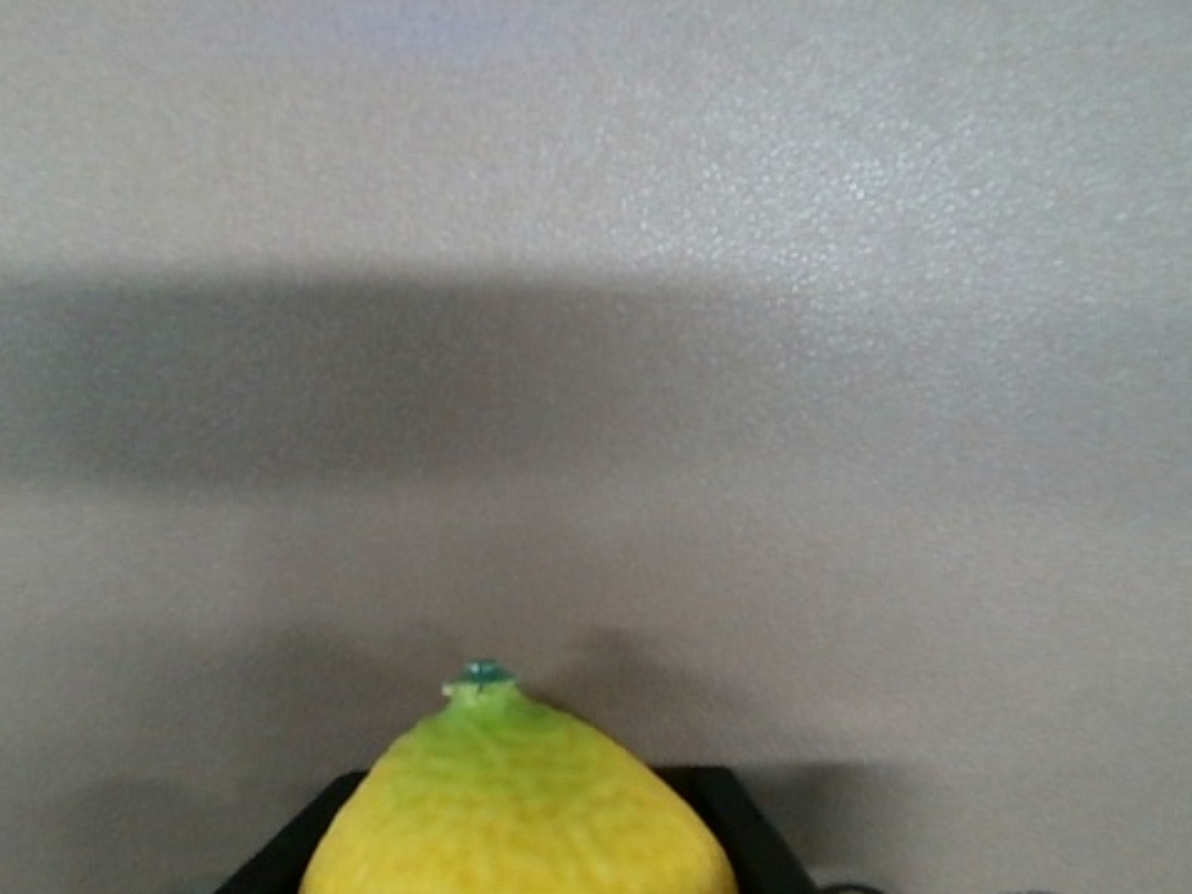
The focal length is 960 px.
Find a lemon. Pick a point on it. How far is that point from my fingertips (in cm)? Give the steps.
Where the fingertips would meet: at (538, 803), depth ~ 16.4 cm
Lemon: at (510, 890), depth ~ 10.4 cm
Ahead = object depth - fingertip depth = 10.4 - 16.4 = -6.0 cm
Right of the fingertips ~ 0.1 cm
Down from the fingertips ~ -1.2 cm
Total distance = sqrt(ahead**2 + right**2 + down**2) = sqrt((-6.0)**2 + 0.1**2 + (-1.2)**2) = 6.1 cm
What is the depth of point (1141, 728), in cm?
14.6
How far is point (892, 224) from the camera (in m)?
0.13
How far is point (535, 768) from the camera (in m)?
0.12
